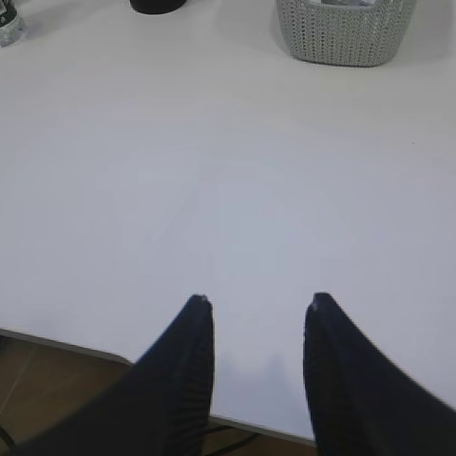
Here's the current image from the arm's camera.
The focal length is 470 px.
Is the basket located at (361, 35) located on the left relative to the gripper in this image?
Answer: no
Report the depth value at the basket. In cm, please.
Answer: The basket sits about 48.2 cm away.
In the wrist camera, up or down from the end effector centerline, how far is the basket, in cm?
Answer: I'd say 3.7 cm up.
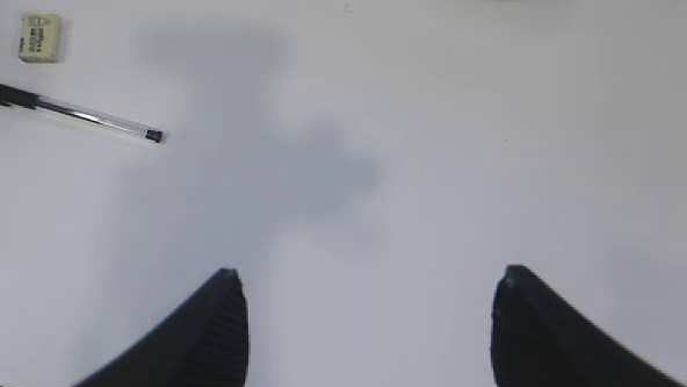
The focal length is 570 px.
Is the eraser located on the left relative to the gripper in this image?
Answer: yes
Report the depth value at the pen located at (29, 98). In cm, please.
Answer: The pen located at (29, 98) sits about 38.2 cm away.
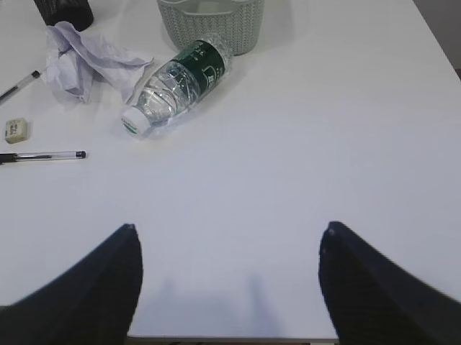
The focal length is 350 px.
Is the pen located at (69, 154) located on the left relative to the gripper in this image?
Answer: yes
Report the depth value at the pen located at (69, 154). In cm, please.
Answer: The pen located at (69, 154) sits about 43.1 cm away.
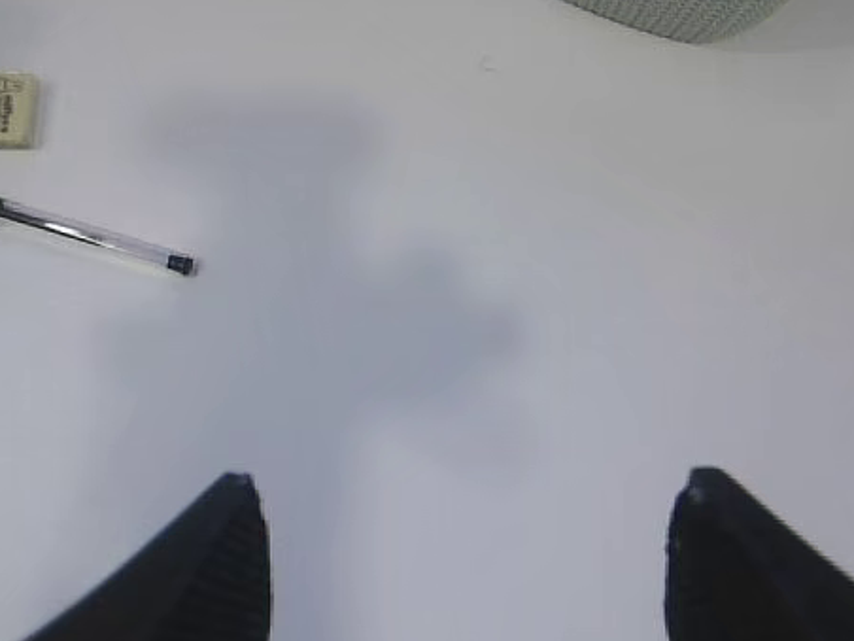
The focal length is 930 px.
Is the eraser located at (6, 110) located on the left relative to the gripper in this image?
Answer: yes
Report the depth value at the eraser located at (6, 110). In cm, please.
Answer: The eraser located at (6, 110) sits about 40.5 cm away.
